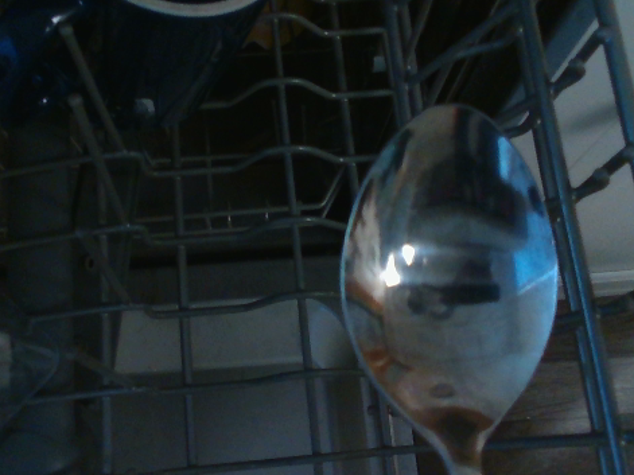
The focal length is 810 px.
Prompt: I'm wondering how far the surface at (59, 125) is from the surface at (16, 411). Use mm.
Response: 123 millimetres

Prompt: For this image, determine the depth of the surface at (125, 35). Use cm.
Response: 26.4 centimetres

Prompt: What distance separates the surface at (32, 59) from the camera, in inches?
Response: 10.2 inches

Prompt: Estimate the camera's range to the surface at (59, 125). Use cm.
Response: 35.4 centimetres

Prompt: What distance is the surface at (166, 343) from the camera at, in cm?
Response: 77.3 centimetres

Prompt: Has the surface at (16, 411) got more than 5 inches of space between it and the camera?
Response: yes

